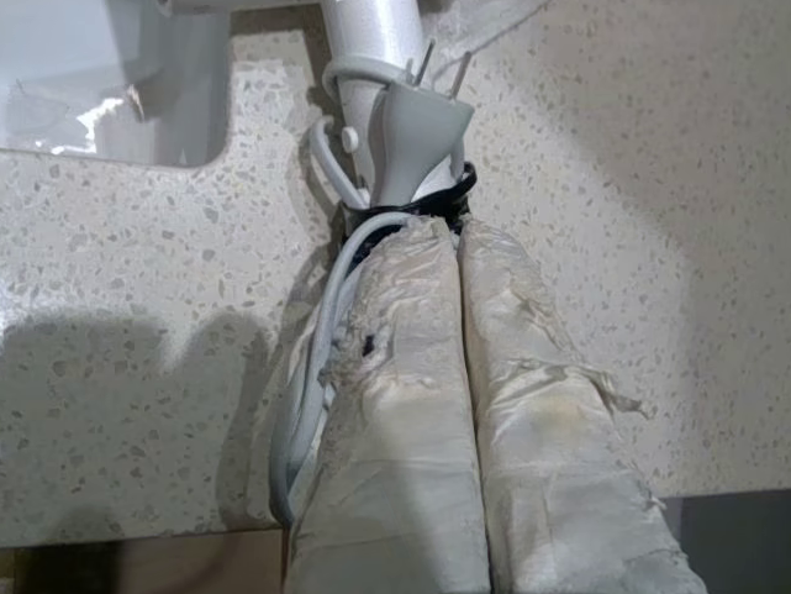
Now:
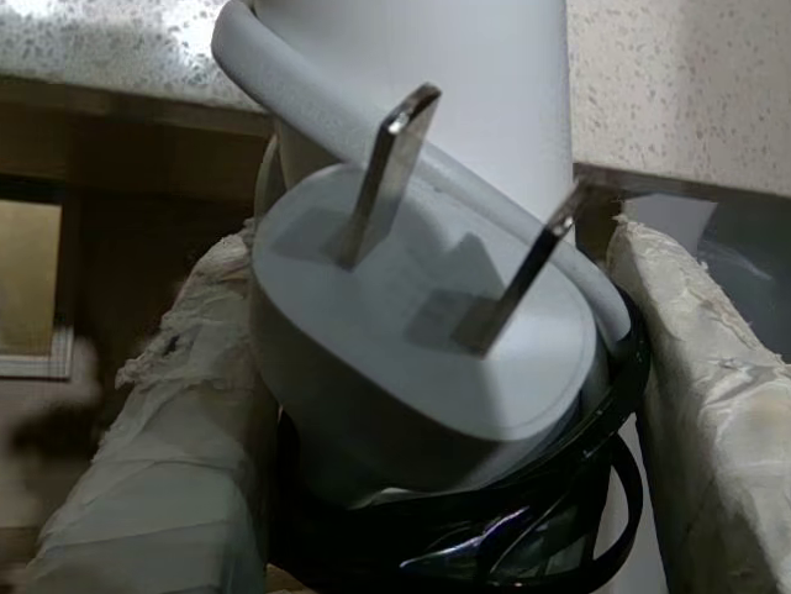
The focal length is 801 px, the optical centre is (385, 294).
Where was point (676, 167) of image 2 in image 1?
[684, 486]
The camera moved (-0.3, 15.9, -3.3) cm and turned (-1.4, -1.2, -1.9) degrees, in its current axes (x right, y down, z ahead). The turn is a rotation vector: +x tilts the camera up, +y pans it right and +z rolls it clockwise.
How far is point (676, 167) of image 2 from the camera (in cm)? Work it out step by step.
In image 1: (684, 486)
Lens distortion: small
With the camera's turn undone = (684, 486) rotated by (1.4, 1.2, 1.9) degrees = (695, 477)
Disparity in y = 477 - 167 = 310 px
Pixels from centre = 477 - 294 = 183 px
Depth = (focal length · move down - pixels from centre · move ahead) / disparity = (801 · 15.9 - 183 · (-3.3)) / 310 = (12735.9 - (-603.9)) / 310 = 13339.8 / 310 = 43.0 cm
